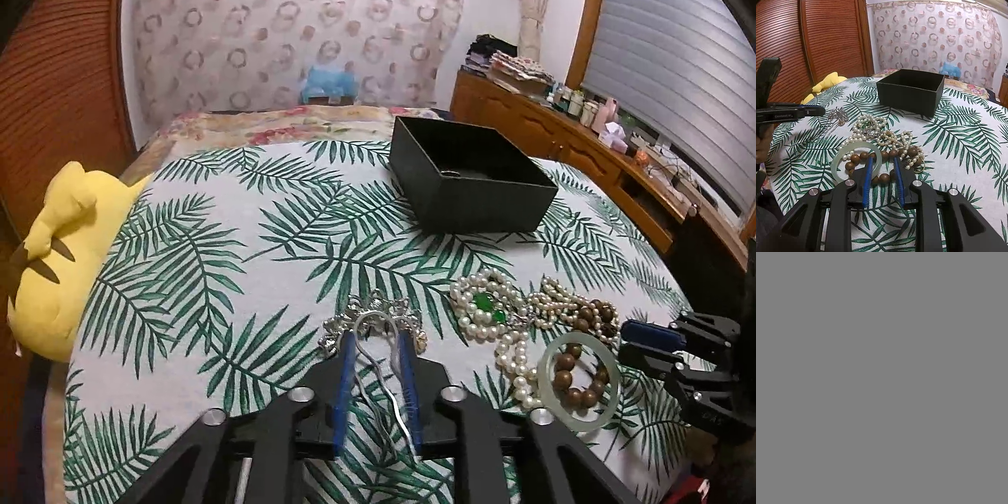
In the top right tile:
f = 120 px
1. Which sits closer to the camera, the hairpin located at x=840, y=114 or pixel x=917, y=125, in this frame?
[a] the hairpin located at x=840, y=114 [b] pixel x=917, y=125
b
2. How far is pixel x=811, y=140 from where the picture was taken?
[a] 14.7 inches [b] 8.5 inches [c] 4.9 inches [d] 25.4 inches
b
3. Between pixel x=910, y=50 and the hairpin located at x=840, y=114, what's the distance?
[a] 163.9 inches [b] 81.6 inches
b
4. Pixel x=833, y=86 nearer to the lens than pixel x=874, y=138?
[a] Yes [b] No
b
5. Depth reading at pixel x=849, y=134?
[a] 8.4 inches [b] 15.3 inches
a
